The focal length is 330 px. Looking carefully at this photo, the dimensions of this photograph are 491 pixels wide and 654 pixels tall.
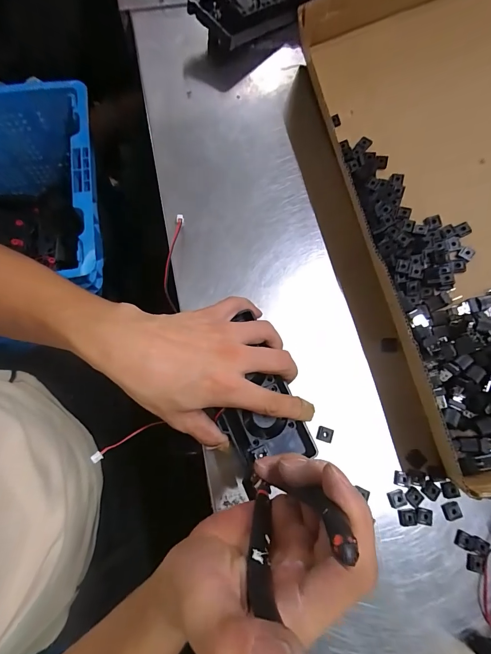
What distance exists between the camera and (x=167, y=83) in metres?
0.422

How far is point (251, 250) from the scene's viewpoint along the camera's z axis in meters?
0.360

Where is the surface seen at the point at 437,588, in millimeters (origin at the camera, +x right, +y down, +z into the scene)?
(163, 223, 283)

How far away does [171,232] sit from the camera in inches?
13.78

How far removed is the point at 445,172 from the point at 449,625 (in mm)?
497

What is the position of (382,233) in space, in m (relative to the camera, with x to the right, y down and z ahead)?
(0.144, -0.099, 0.354)

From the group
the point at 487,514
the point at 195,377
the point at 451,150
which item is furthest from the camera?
the point at 451,150

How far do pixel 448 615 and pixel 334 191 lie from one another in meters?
0.465

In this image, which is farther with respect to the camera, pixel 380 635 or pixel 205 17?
pixel 205 17

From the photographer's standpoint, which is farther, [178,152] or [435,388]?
[178,152]

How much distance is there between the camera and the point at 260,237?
0.365 metres

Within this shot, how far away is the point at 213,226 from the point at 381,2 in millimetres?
316

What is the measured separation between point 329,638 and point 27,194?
1.084m

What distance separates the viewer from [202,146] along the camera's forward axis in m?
0.394

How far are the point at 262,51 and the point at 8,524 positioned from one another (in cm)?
59.2

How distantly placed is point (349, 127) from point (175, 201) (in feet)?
0.741

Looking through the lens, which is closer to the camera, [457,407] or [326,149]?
[457,407]

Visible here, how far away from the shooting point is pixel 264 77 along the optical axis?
0.431 metres

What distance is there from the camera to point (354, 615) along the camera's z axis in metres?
0.272

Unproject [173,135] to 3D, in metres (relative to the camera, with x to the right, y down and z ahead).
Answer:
(-0.085, -0.227, 0.394)

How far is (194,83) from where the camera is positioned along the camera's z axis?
429mm

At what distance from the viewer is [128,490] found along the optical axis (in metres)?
0.452

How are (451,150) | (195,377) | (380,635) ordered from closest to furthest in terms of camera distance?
(195,377), (380,635), (451,150)
